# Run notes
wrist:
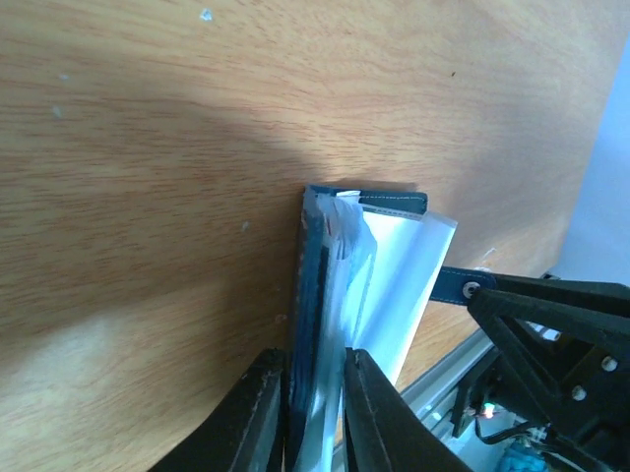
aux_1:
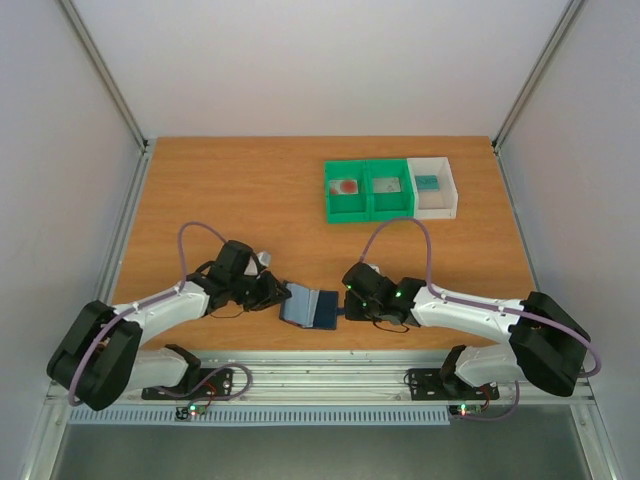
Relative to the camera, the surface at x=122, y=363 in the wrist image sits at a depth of 11 cm.
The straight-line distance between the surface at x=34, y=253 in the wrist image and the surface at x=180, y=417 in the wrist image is 8 cm.
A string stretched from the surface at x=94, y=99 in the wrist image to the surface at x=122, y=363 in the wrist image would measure 7 cm.
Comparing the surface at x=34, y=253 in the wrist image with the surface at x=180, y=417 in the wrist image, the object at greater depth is the surface at x=180, y=417 in the wrist image.
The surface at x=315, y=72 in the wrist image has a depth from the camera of 13 cm.
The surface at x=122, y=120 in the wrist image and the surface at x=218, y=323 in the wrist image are 7 cm apart.
